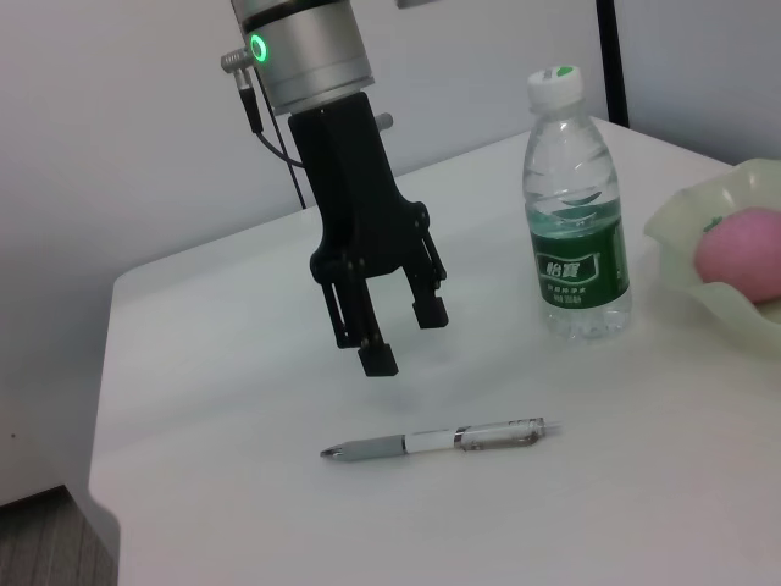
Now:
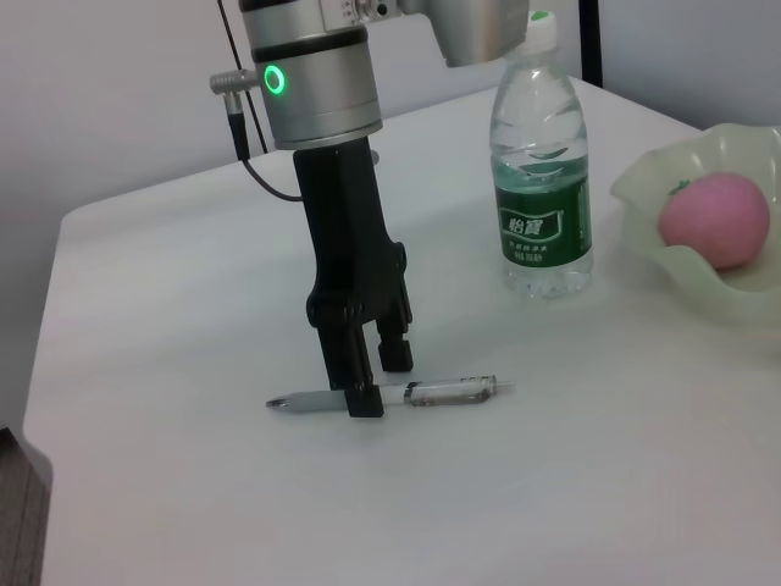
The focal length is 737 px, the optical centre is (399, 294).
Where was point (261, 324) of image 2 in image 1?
[310, 375]
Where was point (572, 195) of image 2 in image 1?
[607, 238]
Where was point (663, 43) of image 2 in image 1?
[687, 83]
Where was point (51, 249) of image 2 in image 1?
[105, 311]
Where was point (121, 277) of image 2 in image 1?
[174, 336]
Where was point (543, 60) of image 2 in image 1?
[570, 112]
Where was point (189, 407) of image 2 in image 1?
[246, 459]
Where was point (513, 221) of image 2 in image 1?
[550, 265]
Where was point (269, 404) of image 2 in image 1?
[322, 454]
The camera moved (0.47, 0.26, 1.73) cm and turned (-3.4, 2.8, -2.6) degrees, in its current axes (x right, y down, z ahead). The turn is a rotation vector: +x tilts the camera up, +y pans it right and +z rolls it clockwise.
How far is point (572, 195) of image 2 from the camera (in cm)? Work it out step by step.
Same point in image 1: (607, 238)
Lens distortion: small
Corrected for the turn = (607, 238) rotated by (3.4, -2.8, 2.6) degrees = (573, 203)
Disparity in y = 203 - 195 = 8 px, too small to triangulate
Depth ~ 44.9 cm
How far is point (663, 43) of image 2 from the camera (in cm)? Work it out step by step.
Same point in image 1: (687, 83)
Lens distortion: small
Corrected for the turn = (687, 83) rotated by (3.4, -2.8, 2.6) degrees = (661, 52)
Disparity in y = 52 - 43 = 9 px, too small to triangulate
Depth ~ 77.0 cm
